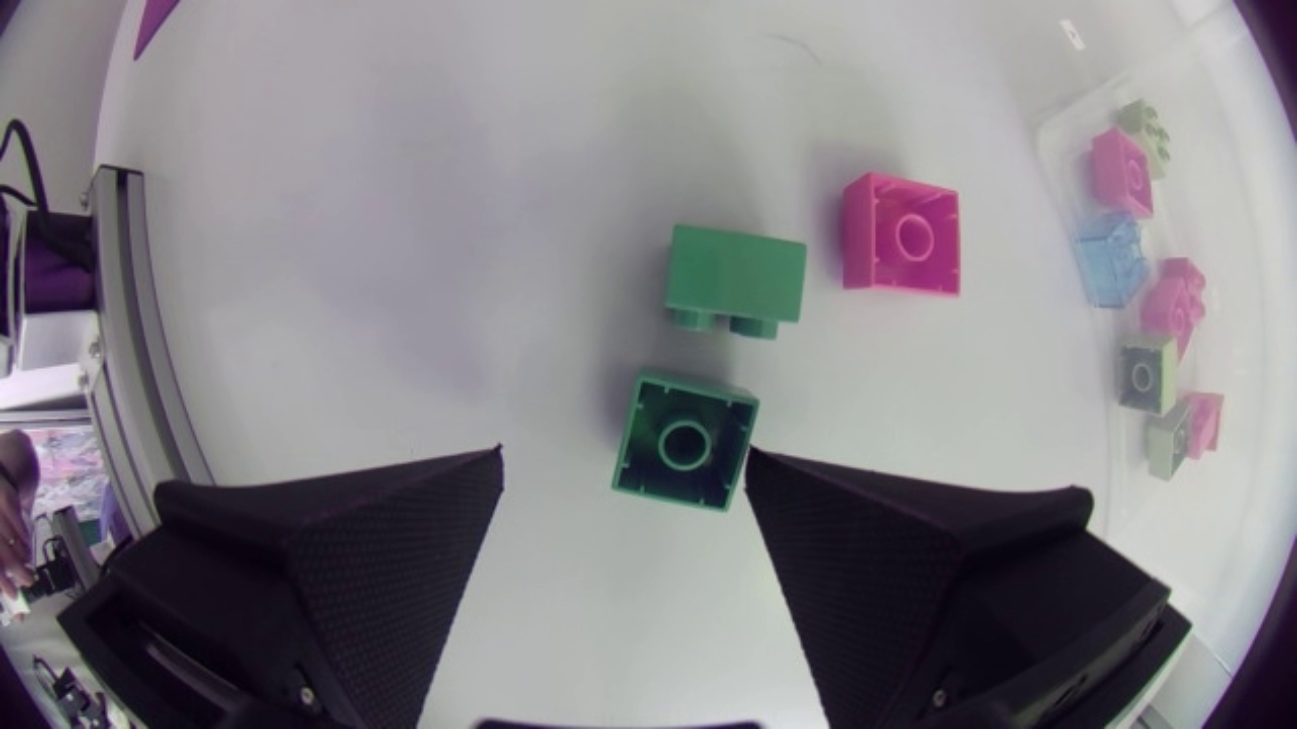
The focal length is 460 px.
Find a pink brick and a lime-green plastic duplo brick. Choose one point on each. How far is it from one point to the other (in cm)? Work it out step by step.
Pink brick: pixel (898, 211), depth ≈ 11.0 cm
Lime-green plastic duplo brick: pixel (736, 276), depth ≈ 10.1 cm
Difference in the image plane ≈ 5.5 cm
Depth difference = 11.0 - 10.1 = 0.9 cm
Straight-line distance = sqrt(difference in the image plane^2 + depth difference^2) = sqrt(5.5^2 + 0.9^2) = 5.6 cm
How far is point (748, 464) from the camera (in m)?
0.11
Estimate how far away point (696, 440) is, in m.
0.12
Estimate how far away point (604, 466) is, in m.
0.14
